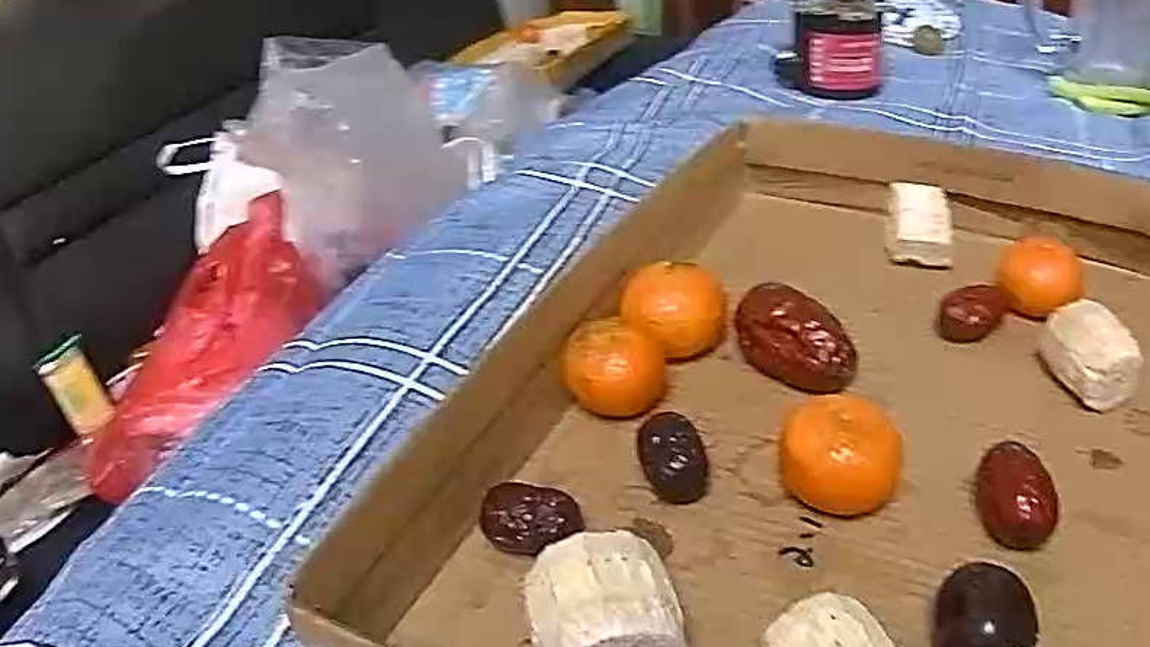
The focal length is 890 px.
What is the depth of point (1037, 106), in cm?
50.8
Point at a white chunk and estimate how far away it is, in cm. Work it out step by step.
Position in the image: (605, 617)
Edges: (531, 633), (676, 596)
Span in pixels = √((676 − 531)² + (633 − 596)²) = 150 px
Real span ≈ 3.3 cm
Distance from the camera = focal length × real span / span in pixels = 890 × 3.3 / 150 = 19.6 cm
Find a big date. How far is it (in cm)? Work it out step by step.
Position in the image: (784, 329)
Edges: (737, 306), (853, 373)
Span in pixels = √((853 − 737)² + (373 − 306)²) = 134 px
Real span ≈ 4.3 cm
Distance from the camera = focal length × real span / span in pixels = 890 × 4.3 / 134 = 28.6 cm
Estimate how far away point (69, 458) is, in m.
0.743
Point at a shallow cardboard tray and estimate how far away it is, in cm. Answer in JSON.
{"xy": [1147, 577], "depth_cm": 21.8}
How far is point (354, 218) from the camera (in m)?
0.753
